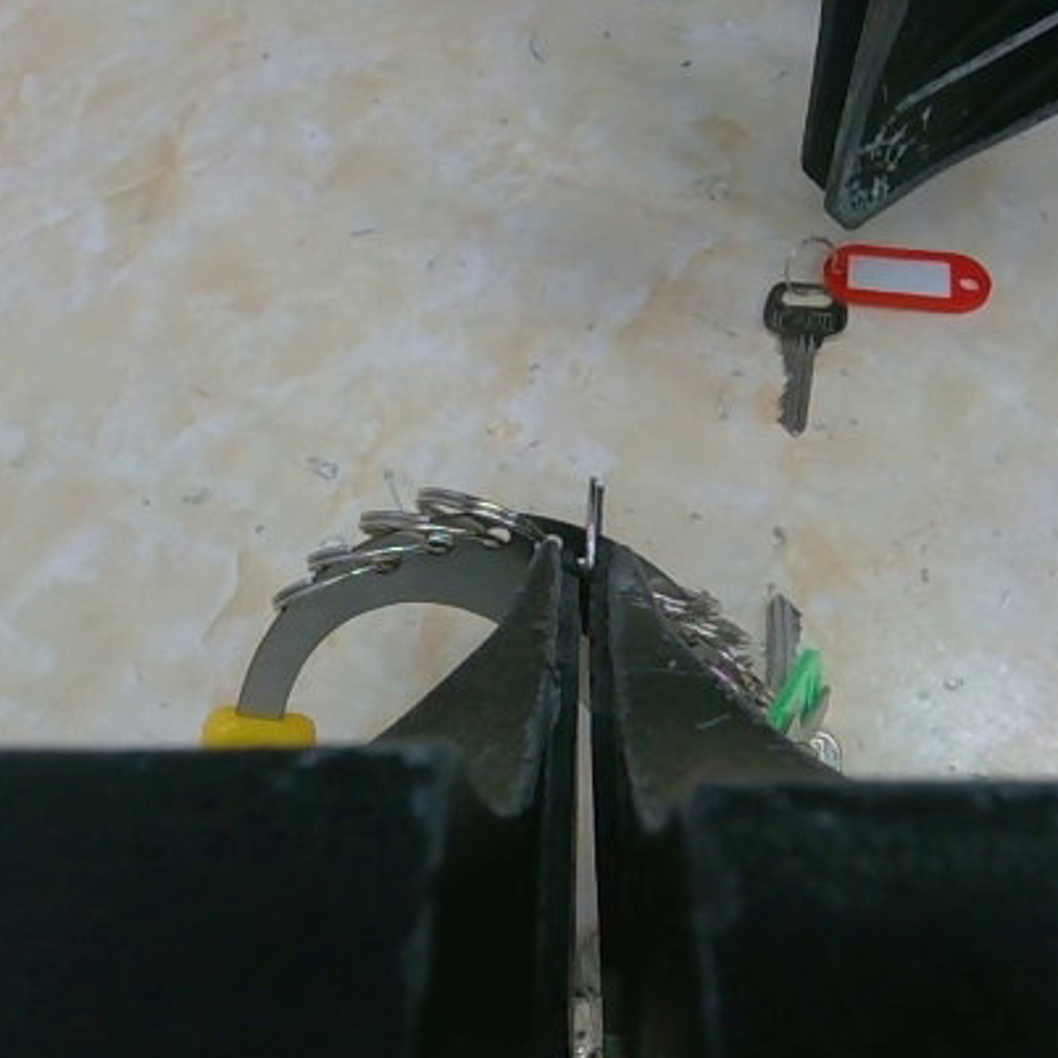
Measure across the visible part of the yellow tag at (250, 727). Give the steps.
Actual size ≈ 2.8 cm
Opposite edges: (203, 727), (314, 727)
Size in the image = 314 - 203 = 111 px
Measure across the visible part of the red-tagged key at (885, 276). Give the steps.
Actual size ≈ 4.9 cm
Opposite edges: (824, 271), (989, 287)
Size in the image = √((989 - 824)² + (287 - 271)²) = 166 px
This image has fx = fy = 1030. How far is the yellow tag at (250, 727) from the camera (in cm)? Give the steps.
Distance from the camera = focal length · actual size / size in the image = 1030 · 2.8 / 111 = 26.0 cm
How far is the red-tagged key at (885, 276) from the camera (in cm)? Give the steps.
Distance from the camera = focal length · actual size / size in the image = 1030 · 4.9 / 166 = 30.4 cm
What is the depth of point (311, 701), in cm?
26.3
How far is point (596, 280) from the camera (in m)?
0.325
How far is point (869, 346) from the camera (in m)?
0.299
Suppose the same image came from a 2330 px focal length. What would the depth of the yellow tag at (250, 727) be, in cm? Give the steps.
Distance from the camera = focal length · actual size / size in the image = 2330 · 2.8 / 111 = 58.8 cm
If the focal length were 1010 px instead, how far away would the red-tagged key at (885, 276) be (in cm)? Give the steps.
Distance from the camera = focal length · actual size / size in the image = 1010 · 4.9 / 166 = 29.8 cm
